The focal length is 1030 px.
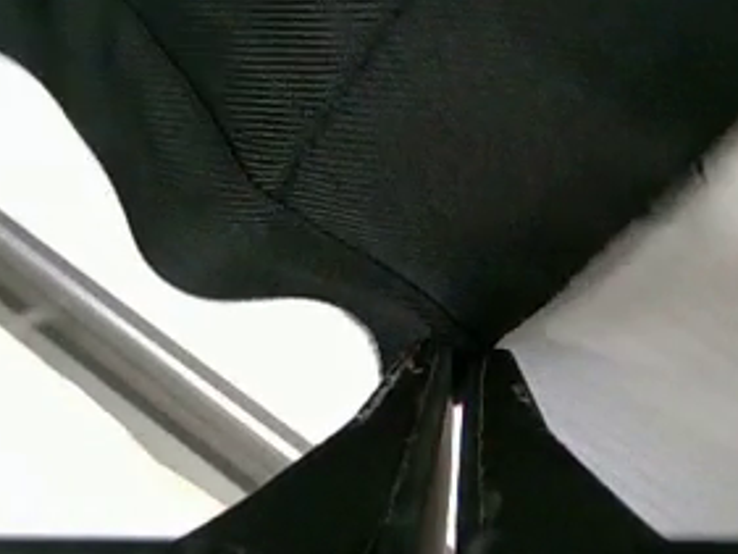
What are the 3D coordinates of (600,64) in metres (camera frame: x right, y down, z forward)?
(0.028, -0.026, 0.123)

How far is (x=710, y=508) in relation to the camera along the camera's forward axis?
0.496 feet

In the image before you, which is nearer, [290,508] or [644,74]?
[290,508]

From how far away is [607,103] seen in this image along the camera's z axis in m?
0.12

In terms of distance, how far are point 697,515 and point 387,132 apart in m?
0.07

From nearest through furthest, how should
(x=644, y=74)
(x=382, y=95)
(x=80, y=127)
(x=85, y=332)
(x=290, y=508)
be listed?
(x=290, y=508) → (x=644, y=74) → (x=382, y=95) → (x=80, y=127) → (x=85, y=332)

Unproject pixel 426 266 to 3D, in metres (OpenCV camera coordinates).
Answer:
(0.009, -0.002, 0.153)

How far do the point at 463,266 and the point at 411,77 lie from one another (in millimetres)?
29

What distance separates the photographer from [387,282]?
160 mm

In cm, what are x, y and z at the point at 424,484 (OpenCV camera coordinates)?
(0.6, 2.2, 11.2)

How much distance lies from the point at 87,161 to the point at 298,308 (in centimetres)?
5.2

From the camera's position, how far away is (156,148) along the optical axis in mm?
183

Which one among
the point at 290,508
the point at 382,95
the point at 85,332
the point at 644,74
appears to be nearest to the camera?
the point at 290,508

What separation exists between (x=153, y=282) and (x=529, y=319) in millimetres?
86

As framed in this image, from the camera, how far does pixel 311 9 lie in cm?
14.6

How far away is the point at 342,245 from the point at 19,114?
3.31 inches

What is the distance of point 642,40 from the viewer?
11.8cm

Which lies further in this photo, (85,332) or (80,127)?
(85,332)

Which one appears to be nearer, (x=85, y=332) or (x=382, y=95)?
(x=382, y=95)

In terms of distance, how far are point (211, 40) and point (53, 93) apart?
0.161 feet

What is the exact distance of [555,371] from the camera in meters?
0.15

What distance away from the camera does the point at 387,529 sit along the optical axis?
0.09 meters

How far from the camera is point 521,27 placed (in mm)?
127
